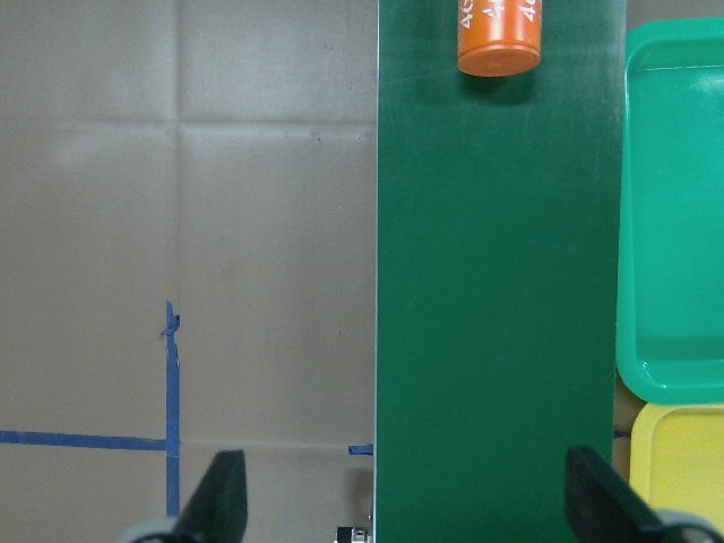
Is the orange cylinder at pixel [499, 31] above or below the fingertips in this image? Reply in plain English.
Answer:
In the image, the orange cylinder at pixel [499, 31] is above the fingertips.
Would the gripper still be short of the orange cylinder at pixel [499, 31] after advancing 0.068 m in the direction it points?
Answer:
Yes
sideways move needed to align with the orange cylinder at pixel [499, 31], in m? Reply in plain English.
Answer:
Relative to the jaws, the side-to-side position of the orange cylinder at pixel [499, 31] is 0.058 m right.
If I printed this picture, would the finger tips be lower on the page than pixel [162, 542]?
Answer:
No.
